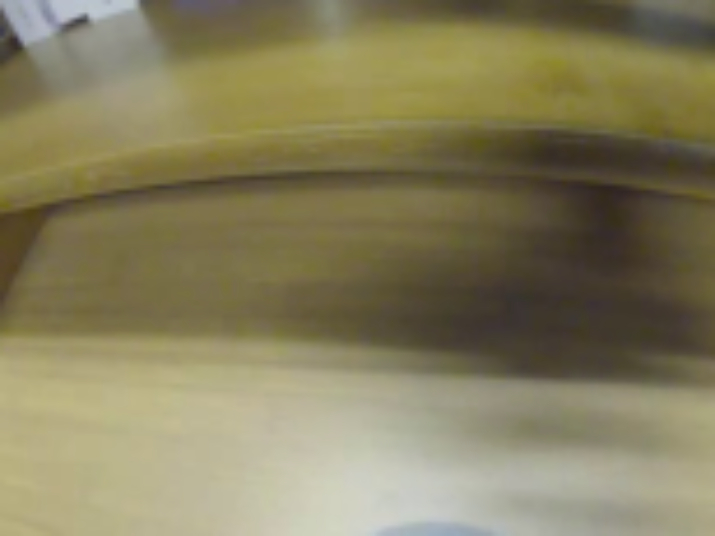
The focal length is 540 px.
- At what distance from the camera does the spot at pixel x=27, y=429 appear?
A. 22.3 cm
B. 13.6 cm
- A.
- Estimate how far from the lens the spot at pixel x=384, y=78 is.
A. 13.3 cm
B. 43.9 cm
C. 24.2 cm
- A.
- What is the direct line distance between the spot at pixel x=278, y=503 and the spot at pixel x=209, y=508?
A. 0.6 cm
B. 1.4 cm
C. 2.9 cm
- C.
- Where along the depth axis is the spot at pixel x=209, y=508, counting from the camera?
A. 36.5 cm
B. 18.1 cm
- B.
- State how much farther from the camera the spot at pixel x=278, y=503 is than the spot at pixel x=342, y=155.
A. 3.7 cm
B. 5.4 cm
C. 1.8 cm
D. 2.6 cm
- B.
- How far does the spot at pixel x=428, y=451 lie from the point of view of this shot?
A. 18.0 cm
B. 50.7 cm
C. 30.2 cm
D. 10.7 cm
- A.
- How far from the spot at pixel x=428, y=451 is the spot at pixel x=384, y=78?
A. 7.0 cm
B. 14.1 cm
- B.
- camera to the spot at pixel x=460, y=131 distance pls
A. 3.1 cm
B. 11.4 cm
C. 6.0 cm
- B.
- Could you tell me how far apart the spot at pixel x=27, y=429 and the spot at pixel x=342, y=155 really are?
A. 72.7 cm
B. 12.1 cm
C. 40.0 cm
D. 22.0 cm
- D.
